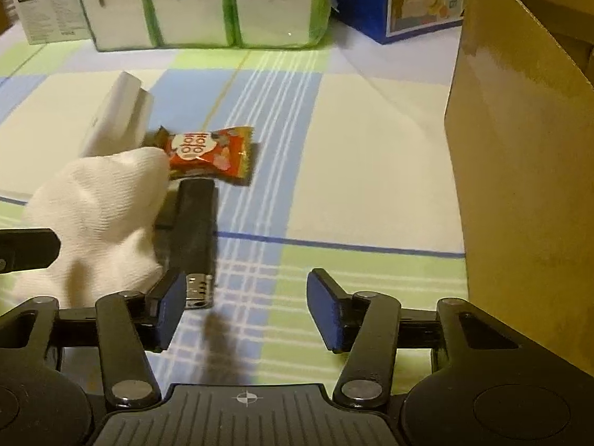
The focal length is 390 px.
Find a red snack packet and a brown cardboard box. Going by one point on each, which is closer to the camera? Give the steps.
Red snack packet: pixel (219, 152), depth ≈ 24.6 cm
Brown cardboard box: pixel (562, 214), depth ≈ 9.0 cm
Depths: 9.0 < 24.6
Closer: brown cardboard box
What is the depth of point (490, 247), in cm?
15.3
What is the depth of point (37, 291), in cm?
18.4
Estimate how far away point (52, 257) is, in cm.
16.4
